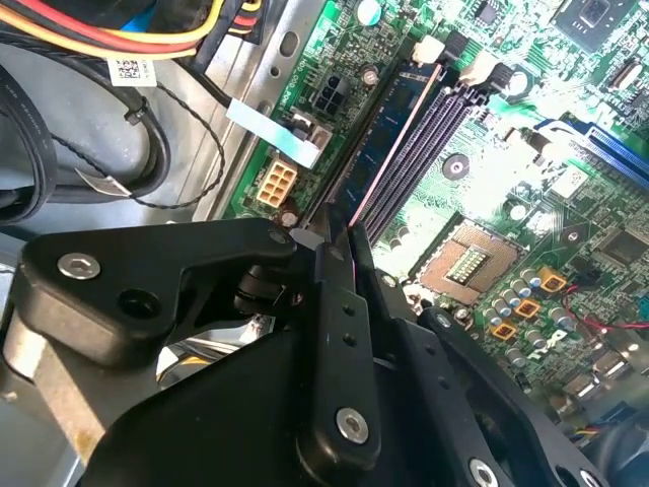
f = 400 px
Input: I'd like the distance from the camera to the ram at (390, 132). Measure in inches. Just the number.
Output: 5.4
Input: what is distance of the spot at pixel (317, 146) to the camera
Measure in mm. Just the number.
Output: 156
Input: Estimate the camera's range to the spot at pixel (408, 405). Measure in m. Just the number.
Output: 0.077
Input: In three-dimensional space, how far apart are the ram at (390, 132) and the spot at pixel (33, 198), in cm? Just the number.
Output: 13.9
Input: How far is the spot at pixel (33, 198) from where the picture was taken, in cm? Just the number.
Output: 15.5
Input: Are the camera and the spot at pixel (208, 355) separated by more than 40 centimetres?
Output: No.
